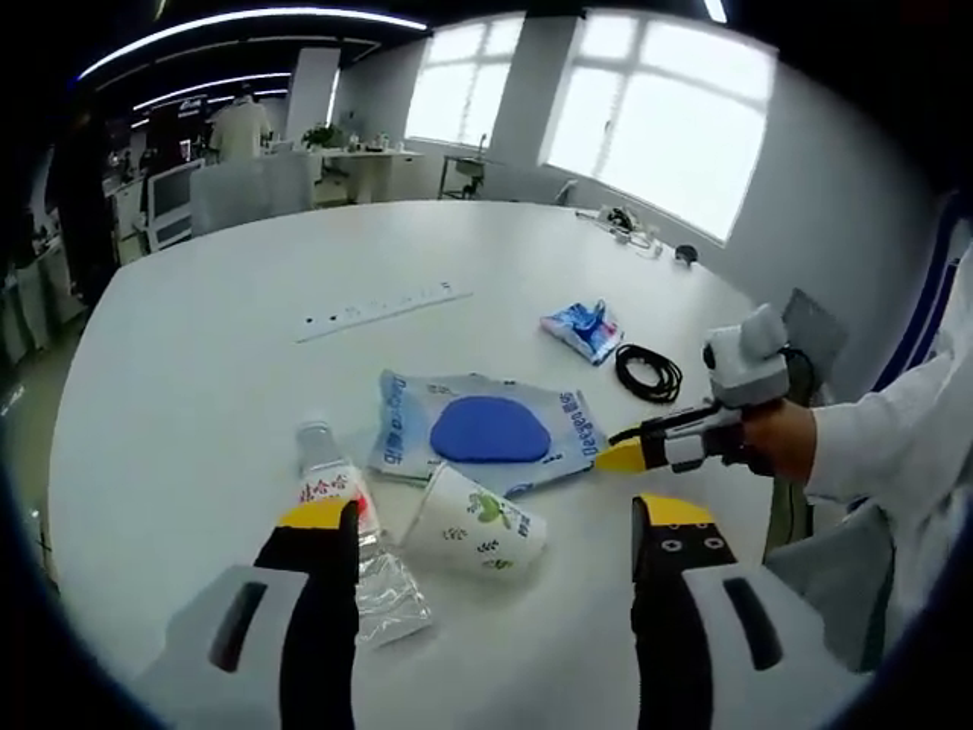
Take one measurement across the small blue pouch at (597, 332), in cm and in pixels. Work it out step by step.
Physical size ≈ 10.4 cm
Endpoints: (565, 309), (616, 346)
Apparent size = sqrt((616 - 565)^2 + (346 - 309)^2) = 63 px
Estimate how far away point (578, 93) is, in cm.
196.0
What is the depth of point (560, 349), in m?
0.44
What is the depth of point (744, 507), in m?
0.28
